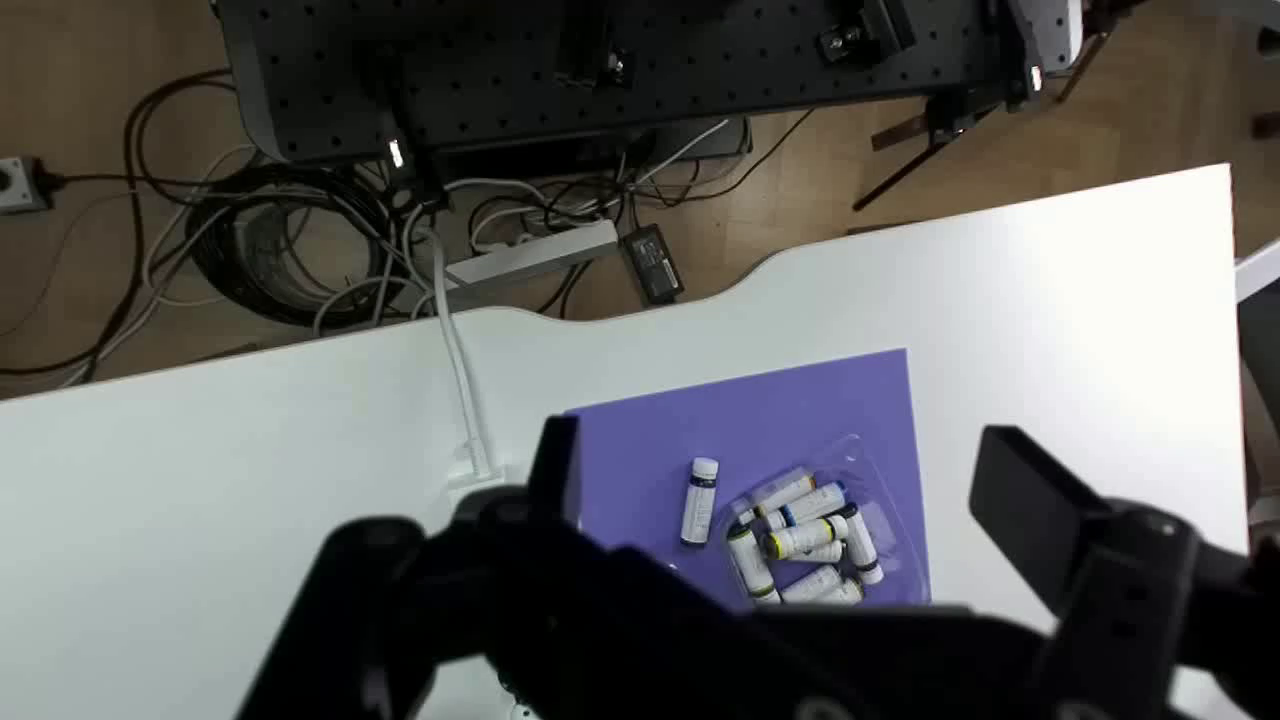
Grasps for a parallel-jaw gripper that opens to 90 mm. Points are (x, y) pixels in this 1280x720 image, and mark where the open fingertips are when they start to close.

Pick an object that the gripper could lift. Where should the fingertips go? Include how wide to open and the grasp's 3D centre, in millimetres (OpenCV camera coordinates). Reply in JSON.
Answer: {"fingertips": [[672, 495], [717, 500]], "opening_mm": 43, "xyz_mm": [45, 122, 664]}

